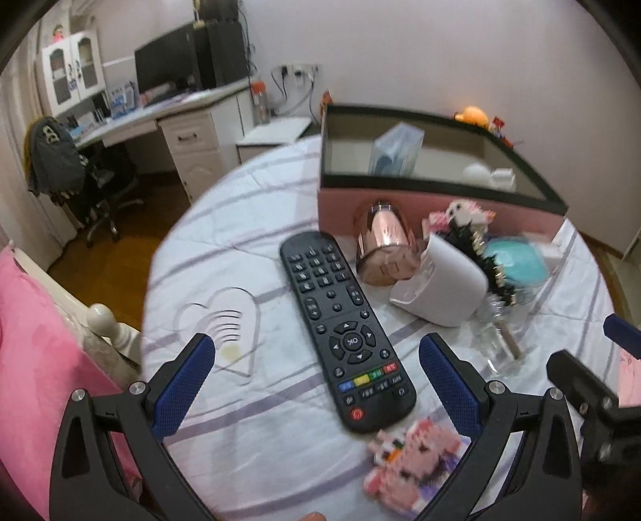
depth at the striped counter near (248, 432): 11.2 cm
point (491, 364) distance from lens: 12.7 cm
depth reading for point (514, 207): 16.9 cm
